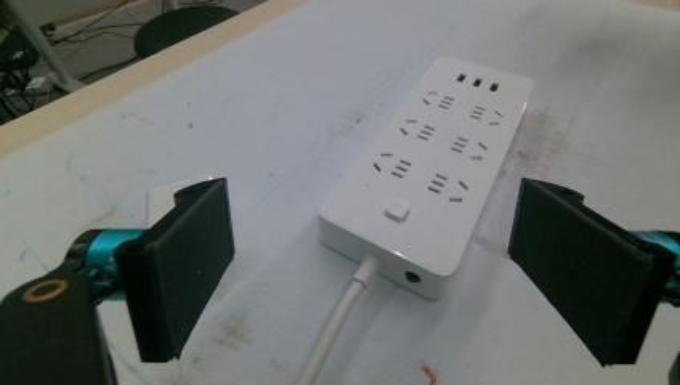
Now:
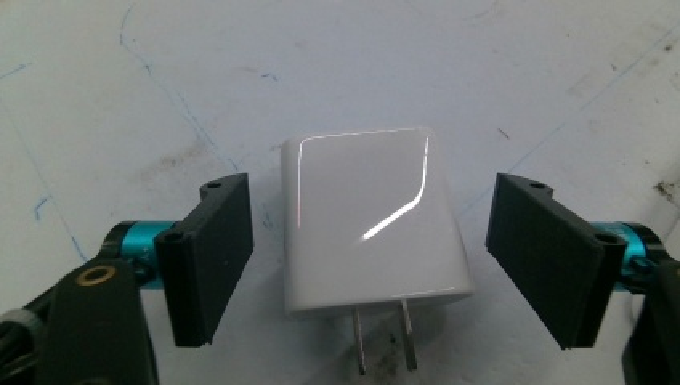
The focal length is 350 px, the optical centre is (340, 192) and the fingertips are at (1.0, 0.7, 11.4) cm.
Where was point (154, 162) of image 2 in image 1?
[87, 222]
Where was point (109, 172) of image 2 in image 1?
[63, 231]
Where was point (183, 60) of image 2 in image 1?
[104, 172]
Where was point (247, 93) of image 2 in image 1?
[139, 181]
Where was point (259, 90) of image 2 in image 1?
[145, 179]
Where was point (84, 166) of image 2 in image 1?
[48, 231]
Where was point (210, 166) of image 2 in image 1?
[119, 218]
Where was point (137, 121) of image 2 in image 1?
[77, 205]
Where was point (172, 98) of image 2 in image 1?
[97, 191]
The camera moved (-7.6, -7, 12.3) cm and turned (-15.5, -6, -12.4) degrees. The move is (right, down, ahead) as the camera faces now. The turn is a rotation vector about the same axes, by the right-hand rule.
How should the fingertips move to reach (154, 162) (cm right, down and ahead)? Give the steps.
In image 1: (87, 222)
Lens distortion: small
Corrected for the turn = (87, 222) rotated by (15.5, 6, 12.4) degrees = (141, 78)
Disparity in y = 78 − 162 = -84 px
Pixels from centre = 78 − 192 = -114 px
Depth = (focal length × move down − pixels from centre × move ahead) / disparity = (350 × (-7) − (-114) × 12.3) / (-84) = (-2450 − (-1402.2)) / (-84) = -1047.8 / (-84) = 12.5 cm
Right of the camera = (x − centre x) × depth / focal length = (154 − 340) × 12.5 / 350 = -6.6 cm
Down from the camera = (y − centre y) × depth / focal length = (162 − 192) × 12.5 / 350 = -1.1 cm
From the fingertips = (right, down, depth) − fingertips = (-6.6, -1.1, 12.5) − (1.0, 0.7, 11.4) = (-7.6, -1.8, 1.1) cm
Between the fingers? no
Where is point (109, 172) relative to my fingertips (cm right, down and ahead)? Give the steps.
In image 1: (63, 231)
Lens distortion: small
Corrected for the turn = (63, 231) rotated by (15.5, 6, 12.4) degrees = (120, 83)
Disparity in y = 83 − 172 = -89 px
Pixels from centre = 83 − 192 = -109 px
Depth = (focal length × move down − pixels from centre × move ahead) / disparity = (350 × (-7) − (-109) × 12.3) / (-89) = (-2450 − (-1340.7)) / (-89) = -1109.3 / (-89) = 12.5 cm
Right of the camera = (x − centre x) × depth / focal length = (109 − 340) × 12.5 / 350 = -8.2 cm
Down from the camera = (y − centre y) × depth / focal length = (172 − 192) × 12.5 / 350 = -0.7 cm
From the fingertips = (right, down, depth) − fingertips = (-8.2, -0.7, 12.5) − (1.0, 0.7, 11.4) = (-9.2, -1.4, 1.1) cm
Between the fingers? no
